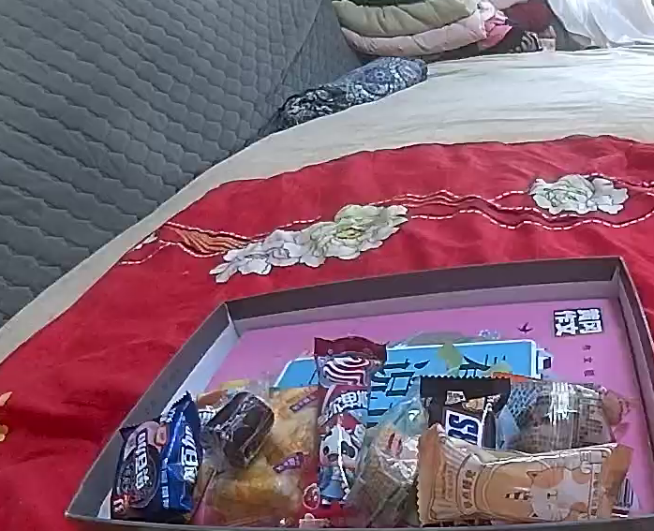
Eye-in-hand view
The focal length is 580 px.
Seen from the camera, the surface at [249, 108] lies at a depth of 137 cm.
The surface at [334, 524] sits 22 cm from the camera.
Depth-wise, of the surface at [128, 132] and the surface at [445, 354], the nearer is the surface at [445, 354].
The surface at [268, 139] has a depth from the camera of 123 cm.
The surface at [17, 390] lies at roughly 46 cm from the camera.
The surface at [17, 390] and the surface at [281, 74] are 119 cm apart.
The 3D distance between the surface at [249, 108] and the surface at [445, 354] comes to 119 cm.
